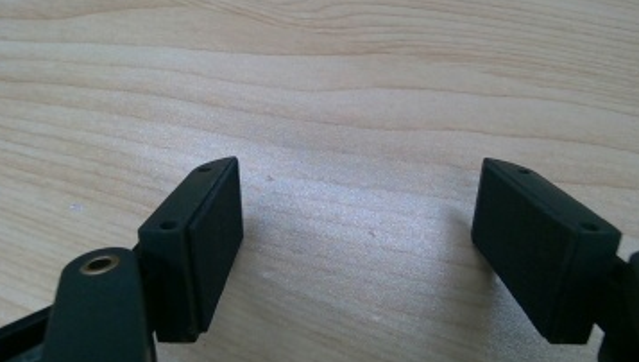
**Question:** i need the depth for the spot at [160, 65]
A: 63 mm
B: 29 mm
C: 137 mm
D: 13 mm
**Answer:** C

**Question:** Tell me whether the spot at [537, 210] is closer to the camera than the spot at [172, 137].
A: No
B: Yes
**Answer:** B

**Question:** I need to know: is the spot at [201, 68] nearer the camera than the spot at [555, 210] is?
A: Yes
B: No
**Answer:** B

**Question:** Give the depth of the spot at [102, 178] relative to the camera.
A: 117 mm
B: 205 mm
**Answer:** A

